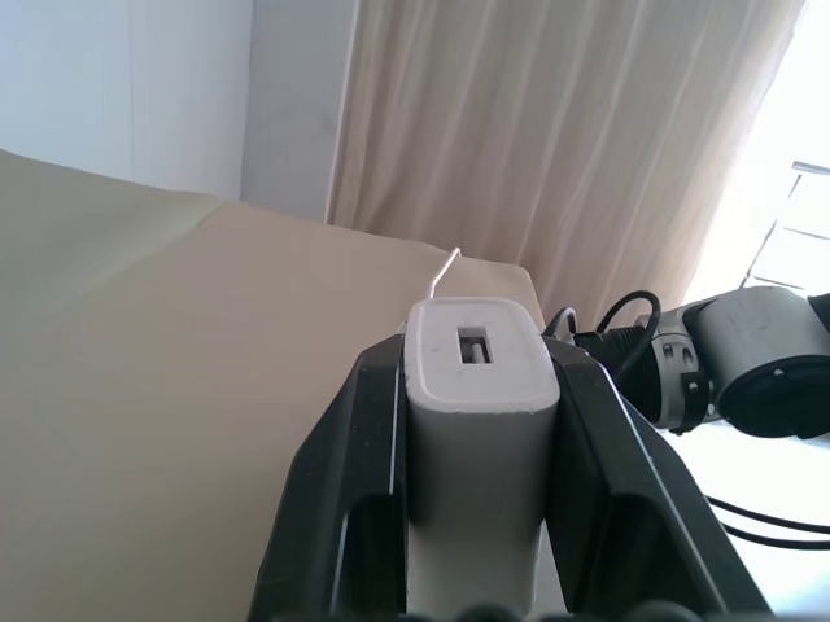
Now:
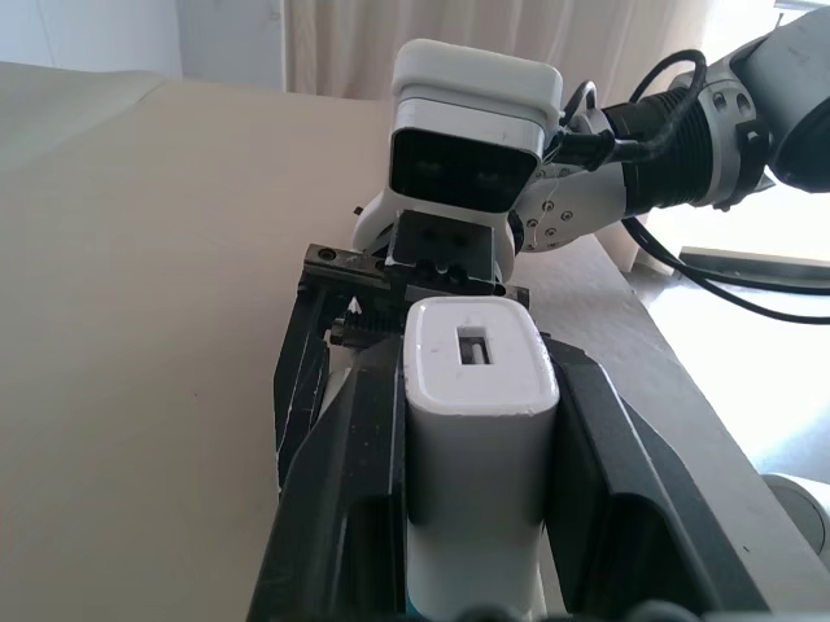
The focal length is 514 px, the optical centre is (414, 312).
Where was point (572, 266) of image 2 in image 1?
hidden
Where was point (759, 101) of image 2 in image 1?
[703, 354]
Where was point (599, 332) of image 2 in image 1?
hidden
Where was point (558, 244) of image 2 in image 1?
hidden
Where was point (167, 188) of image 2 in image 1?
[206, 334]
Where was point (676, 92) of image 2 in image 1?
[635, 330]
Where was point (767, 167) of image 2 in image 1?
[711, 406]
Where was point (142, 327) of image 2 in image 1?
[162, 481]
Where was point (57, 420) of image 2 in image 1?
[79, 571]
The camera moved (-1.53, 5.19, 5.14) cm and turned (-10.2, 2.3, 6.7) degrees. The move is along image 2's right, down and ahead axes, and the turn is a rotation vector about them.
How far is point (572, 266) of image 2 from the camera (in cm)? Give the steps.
Same point in image 1: hidden, so can't triangulate
Depth by eye ≈ 32.9 cm
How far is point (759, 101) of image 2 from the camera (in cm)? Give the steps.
Same point in image 1: (703, 354)
Lens distortion: small
Without the rotation = (703, 354) rotated by (10.2, -2.3, -6.7) degrees = (676, 230)
Disparity in y = 230 - 101 = 129 px
Pixels from centre = 230 - 312 = -82 px
Depth = (focal length × move down - pixels from centre × move ahead) / disparity = (514 × 5.19 - (-82) × 5.14) / 129 = (2667.66 - (-421.48)) / 129 = 3089.14 / 129 = 23.9 cm
